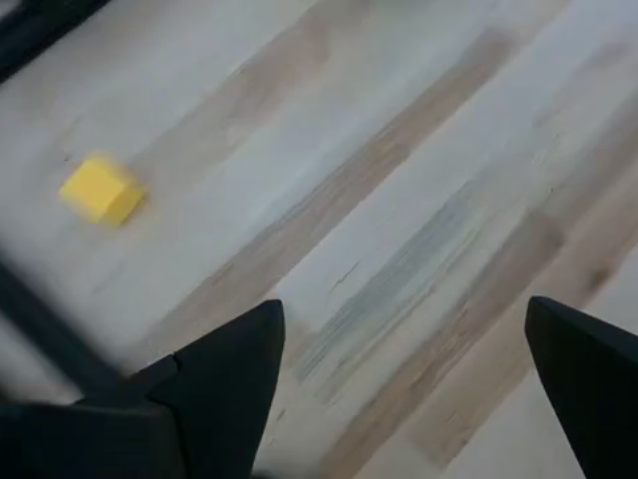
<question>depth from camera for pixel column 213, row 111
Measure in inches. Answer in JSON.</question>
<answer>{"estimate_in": 13}</answer>
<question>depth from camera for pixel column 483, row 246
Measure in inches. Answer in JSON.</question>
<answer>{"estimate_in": 12}</answer>
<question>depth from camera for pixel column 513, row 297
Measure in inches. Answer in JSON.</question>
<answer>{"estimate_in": 12}</answer>
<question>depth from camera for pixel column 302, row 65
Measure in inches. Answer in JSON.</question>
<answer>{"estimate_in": 13}</answer>
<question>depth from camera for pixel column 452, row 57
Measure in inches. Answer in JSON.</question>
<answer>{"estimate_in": 13}</answer>
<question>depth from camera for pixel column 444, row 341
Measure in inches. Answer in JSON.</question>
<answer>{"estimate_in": 12}</answer>
